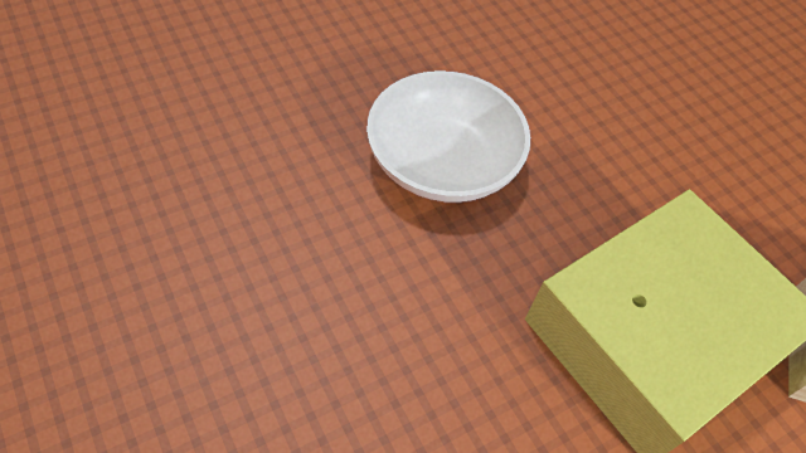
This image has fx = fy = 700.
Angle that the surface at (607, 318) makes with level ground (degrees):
0 deg
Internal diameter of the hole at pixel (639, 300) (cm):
0.7 cm
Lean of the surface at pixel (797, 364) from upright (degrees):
0 deg
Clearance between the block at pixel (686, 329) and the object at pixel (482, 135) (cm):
6.2 cm
